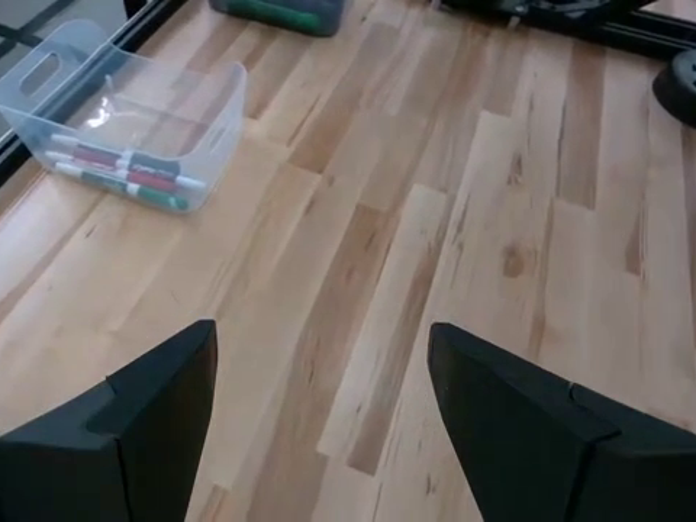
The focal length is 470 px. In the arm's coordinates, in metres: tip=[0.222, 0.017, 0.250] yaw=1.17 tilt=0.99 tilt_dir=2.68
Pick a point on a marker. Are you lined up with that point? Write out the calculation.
Marker: pixel (155, 196)
Going straight down, the gripper lands at: (271, 519)
Error right in the picture ≈ -0.117 m
Error up in the picture ≈ 0.262 m
Picture right, in the arm's axes = (cos(yaw), sin(yaw)) = (cos(1.17), sin(1.17)) = (0.390, 0.921)
Picture up, in the arm's axes = (-sin(yaw), cos(yaw)) = (-0.921, 0.390)
Move = error right · picture right + error up · picture up = -0.117 · (0.390, 0.921) + 0.262 · (-0.921, 0.390) = (-0.287, -0.006) m
New position = tip + move = (0.222, 0.017) + (-0.287, -0.006) = (-0.065, 0.011) m
Distance to move = √((-0.287)² + (-0.006)²) = 0.287 m
Lined up (within 0.02 m)? 0.287 ≥ 0.02, so no
